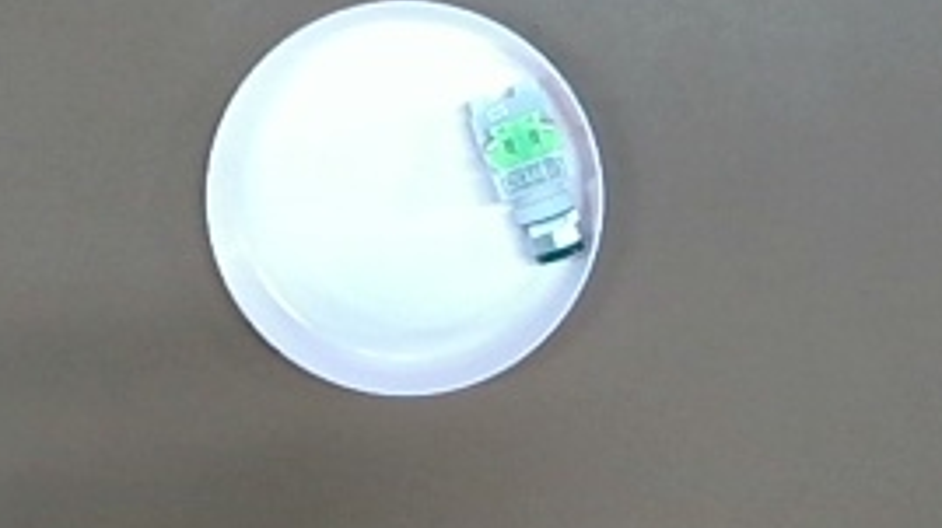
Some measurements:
The real-world width of the pink plate is close to 0.185m.
The range from the camera to the pink plate is 0.643m.
